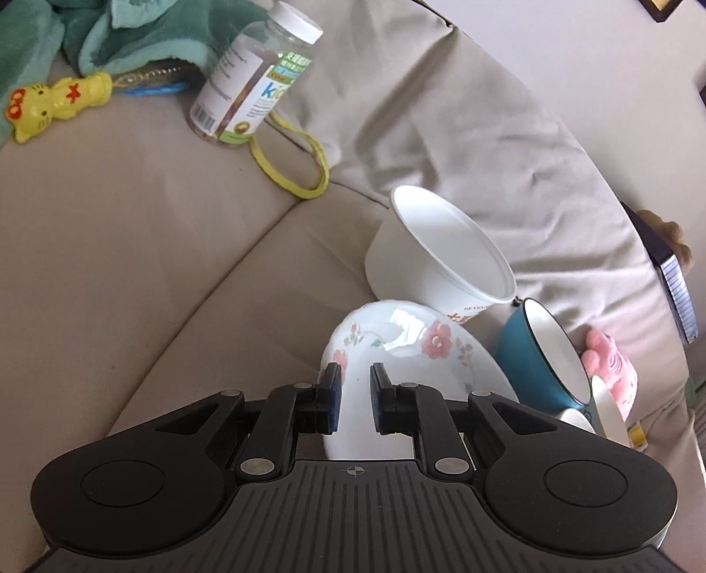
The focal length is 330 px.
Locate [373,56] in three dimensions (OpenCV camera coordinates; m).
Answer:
(0.028, -0.336, 0.384)

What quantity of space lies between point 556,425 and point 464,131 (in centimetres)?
45.3

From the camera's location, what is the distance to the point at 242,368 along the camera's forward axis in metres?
0.18

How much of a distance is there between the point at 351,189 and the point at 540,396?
0.35 m

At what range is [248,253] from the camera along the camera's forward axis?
10.19 inches

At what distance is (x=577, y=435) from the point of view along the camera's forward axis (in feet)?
0.20

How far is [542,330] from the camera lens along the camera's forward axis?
35.1 centimetres

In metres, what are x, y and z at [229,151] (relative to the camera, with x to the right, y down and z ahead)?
(-0.132, -0.149, 0.312)

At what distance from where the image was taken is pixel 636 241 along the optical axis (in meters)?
0.45

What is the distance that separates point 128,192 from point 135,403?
155mm

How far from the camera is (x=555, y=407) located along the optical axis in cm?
25.2

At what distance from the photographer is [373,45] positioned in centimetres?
37.5

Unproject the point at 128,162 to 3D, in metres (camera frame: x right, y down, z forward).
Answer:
(-0.183, -0.104, 0.207)

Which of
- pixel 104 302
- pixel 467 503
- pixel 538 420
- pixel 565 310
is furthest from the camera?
pixel 565 310

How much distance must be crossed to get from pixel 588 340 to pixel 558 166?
0.35 m

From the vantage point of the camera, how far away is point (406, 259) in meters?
0.25

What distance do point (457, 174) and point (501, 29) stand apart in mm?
401

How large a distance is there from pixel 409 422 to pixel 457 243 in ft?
0.90

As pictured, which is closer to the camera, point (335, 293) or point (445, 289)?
point (445, 289)

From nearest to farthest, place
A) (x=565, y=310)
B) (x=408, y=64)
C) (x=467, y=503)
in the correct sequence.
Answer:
(x=467, y=503)
(x=408, y=64)
(x=565, y=310)

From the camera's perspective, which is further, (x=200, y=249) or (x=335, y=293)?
(x=335, y=293)

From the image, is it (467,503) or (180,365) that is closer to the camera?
(467,503)

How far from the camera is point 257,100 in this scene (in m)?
0.27
